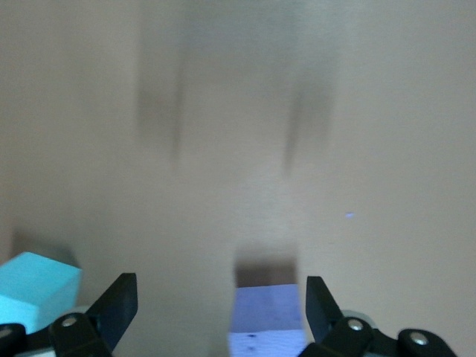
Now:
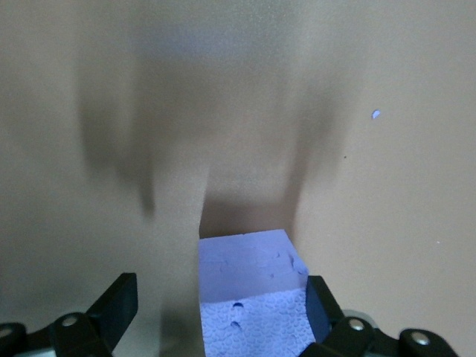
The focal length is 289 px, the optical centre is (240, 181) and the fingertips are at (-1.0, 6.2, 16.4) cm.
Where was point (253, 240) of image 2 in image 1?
[270, 291]
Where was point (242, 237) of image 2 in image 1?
[264, 288]
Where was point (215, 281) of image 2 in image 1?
[242, 318]
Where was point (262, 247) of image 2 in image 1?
[276, 296]
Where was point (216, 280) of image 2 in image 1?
[243, 318]
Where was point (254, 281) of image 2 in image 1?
[268, 320]
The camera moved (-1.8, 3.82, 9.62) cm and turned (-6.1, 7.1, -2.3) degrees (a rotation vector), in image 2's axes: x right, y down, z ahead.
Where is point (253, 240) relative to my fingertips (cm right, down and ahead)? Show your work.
Same point in image 1: (270, 291)
Lens distortion: small
With the camera's turn undone = (270, 291) rotated by (6.1, -7.1, 2.3) degrees = (230, 257)
Parallax in x = 230 − 253 = -23 px
Pixels from centre = 230 − 240 = -10 px
Depth = (focal length × move right − pixels from centre × move ahead) / parallax = (289 × (-1.8) − (-10) × 9.62) / (-23) = (-520.2 − (-96.2)) / (-23) = -424 / (-23) = 18.4 cm
Right of the camera = (x − centre x) × depth / focal length = (253 − 240) × 18.4 / 289 = 0.8 cm
Down from the camera = (y − centre y) × depth / focal length = (240 − 181) × 18.4 / 289 = 3.8 cm
Offset = (right, down, depth) − fingertips = (0.8, 3.8, 18.4) − (-1.0, 6.2, 16.4) = (1.8, -2.4, 2.0) cm
Between the fingers? no
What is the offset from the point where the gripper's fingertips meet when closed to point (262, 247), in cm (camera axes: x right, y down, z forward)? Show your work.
Same point in image 1: (276, 296)
Lens distortion: small
With the camera's turn undone = (276, 296) rotated by (6.1, -7.1, 2.3) degrees = (236, 262)
Parallax in x = 236 − 262 = -26 px
Pixels from centre = 236 − 240 = -4 px
Depth = (focal length × move right − pixels from centre × move ahead) / parallax = (289 × (-1.8) − (-4) × 9.62) / (-26) = (-520.2 − (-38.48)) / (-26) = -481.72 / (-26) = 18.5 cm
Right of the camera = (x − centre x) × depth / focal length = (262 − 240) × 18.5 / 289 = 1.4 cm
Down from the camera = (y − centre y) × depth / focal length = (247 − 181) × 18.5 / 289 = 4.2 cm
Offset = (right, down, depth) − fingertips = (1.4, 4.2, 18.5) − (-1.0, 6.2, 16.4) = (2.4, -2.0, 2.1) cm
Between the fingers? no
